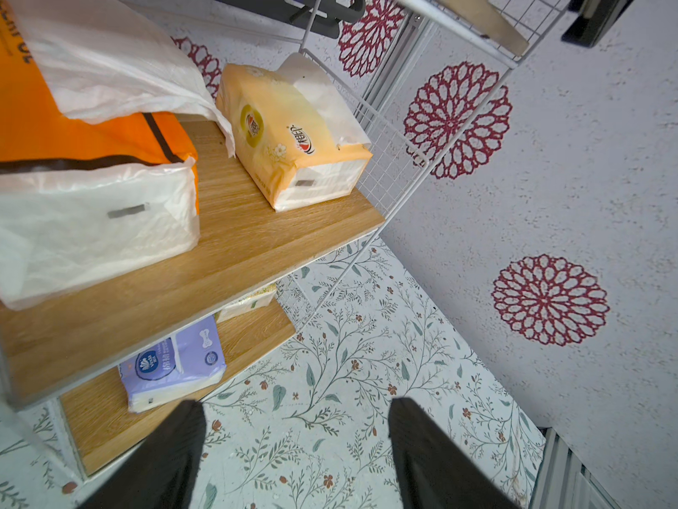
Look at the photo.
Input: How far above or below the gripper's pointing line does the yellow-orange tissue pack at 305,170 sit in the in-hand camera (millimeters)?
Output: Up: 42 mm.
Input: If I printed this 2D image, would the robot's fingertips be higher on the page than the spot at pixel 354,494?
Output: Yes.
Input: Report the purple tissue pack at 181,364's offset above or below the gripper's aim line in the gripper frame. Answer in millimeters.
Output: Down: 155 mm.
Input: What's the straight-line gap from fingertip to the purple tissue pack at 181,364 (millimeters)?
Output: Approximately 261 mm.
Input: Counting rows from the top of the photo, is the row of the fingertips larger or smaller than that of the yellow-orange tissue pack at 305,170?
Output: Larger.
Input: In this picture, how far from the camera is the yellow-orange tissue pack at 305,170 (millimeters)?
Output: Approximately 215 mm.
